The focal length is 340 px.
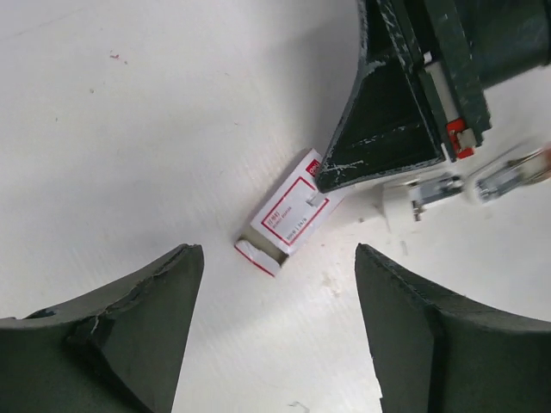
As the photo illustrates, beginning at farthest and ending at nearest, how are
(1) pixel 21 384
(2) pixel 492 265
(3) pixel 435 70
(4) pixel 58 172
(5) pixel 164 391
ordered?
(2) pixel 492 265 > (4) pixel 58 172 > (3) pixel 435 70 > (5) pixel 164 391 > (1) pixel 21 384

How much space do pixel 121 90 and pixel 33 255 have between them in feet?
0.415

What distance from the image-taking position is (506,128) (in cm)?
27.5

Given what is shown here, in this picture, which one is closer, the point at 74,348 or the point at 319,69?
the point at 74,348

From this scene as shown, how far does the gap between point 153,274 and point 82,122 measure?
17.0 cm

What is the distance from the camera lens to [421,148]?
0.187m

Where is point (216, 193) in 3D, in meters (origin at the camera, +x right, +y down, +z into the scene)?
(-0.042, -0.012, 0.241)

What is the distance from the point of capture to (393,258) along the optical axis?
0.874ft

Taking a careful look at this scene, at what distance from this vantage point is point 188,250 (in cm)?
13.5

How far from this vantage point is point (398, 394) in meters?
0.096

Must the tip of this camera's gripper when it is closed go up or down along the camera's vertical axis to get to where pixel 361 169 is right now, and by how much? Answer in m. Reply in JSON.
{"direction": "up", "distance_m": 0.044}

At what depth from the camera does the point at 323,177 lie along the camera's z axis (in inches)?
8.79

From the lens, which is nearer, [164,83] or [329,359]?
[164,83]

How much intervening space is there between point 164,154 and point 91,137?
0.048 m

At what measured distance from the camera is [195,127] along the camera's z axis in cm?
23.6

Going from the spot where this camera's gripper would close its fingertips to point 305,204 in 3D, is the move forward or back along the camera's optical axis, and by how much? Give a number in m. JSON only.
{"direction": "forward", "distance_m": 0.090}

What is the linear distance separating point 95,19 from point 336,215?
0.213 m

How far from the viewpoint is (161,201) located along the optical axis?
0.773 ft

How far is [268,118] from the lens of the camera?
0.799 feet

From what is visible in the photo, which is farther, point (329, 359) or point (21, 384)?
point (329, 359)

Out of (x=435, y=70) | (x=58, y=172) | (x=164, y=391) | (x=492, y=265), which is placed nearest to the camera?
(x=164, y=391)

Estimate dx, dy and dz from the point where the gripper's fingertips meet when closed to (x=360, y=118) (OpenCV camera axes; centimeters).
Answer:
(4.9, -7.1, 4.6)

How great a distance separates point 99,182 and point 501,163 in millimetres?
305

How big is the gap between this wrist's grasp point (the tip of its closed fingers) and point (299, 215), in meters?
0.096

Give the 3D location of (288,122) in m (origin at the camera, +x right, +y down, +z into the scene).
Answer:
(0.009, -0.064, 0.246)

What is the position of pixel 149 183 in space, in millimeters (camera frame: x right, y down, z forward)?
(-88, -18, 234)

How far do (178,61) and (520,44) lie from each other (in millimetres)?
196
